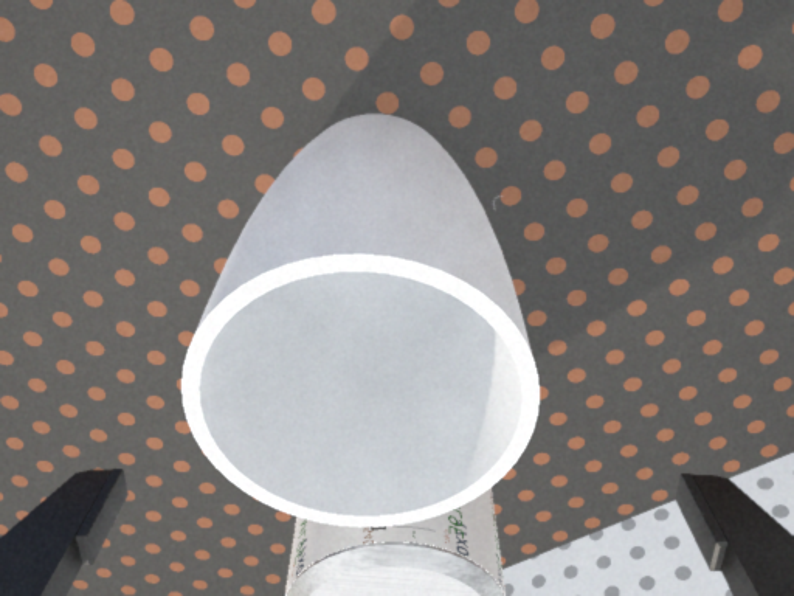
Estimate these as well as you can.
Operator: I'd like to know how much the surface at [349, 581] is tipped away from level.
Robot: approx. 2 degrees
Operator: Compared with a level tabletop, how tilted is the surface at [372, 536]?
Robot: approx. 89 degrees
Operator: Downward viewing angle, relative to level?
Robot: approx. 57 degrees
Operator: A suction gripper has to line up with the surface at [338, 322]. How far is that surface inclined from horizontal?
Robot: approx. 83 degrees
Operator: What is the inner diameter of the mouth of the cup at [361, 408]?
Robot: approx. 2.9 inches
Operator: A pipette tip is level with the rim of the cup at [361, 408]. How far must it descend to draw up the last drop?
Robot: approx. 4.6 inches
